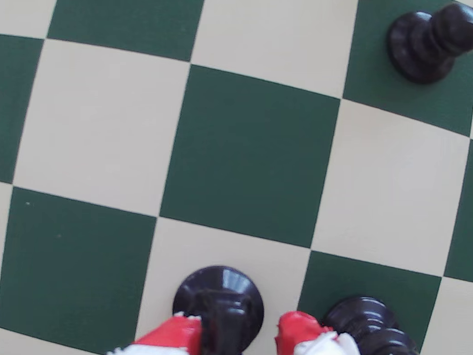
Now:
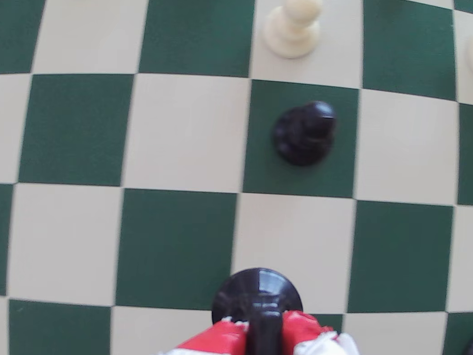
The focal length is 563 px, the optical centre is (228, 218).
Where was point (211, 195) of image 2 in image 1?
[306, 93]
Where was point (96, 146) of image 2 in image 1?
[164, 8]
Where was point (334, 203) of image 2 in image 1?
[447, 136]
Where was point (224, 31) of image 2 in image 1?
out of view
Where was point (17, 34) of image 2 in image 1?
out of view
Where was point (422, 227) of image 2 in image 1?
out of view
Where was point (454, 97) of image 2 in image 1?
out of view
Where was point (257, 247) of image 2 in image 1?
[349, 171]
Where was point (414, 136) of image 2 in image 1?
out of view
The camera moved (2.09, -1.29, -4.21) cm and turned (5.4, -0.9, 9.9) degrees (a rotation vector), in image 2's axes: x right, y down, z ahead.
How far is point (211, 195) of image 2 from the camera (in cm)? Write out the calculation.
Match in image 1: (306, 93)
Lens distortion: small
Corrected for the turn = (306, 93) rotated by (-5.4, 0.9, -9.9) degrees = (296, 135)
Disparity in x = 296 - 211 = 85 px
Pixels from centre = 296 - 228 = 68 px
Depth = (focal length × move right - pixels from centre × move ahead) / disparity = (563 × 2.09 - 68 × (-4.21)) / 85 = (1176.67 - (-286.28)) / 85 = 1462.95 / 85 = 17.2 cm
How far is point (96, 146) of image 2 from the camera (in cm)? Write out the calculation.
Match in image 1: (164, 8)
Lens distortion: too large to triangulate
Estimated depth ≈ 17.3 cm
